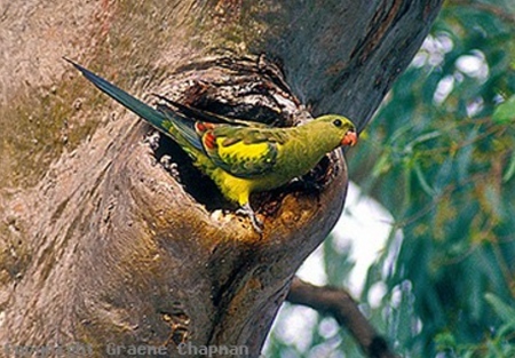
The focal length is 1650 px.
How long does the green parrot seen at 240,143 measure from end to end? around 0.36 m
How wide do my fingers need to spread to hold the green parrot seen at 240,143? around 0.09 m
